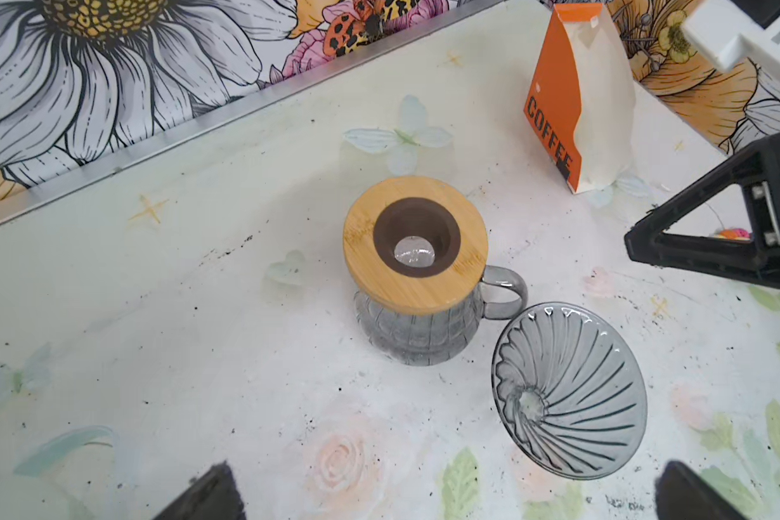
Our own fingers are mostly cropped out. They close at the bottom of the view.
the orange-and-white coffee pack lateral displacement relative to the gripper: Right 13.1 cm
the orange-and-white coffee pack distance along gripper axis: 36.7 cm
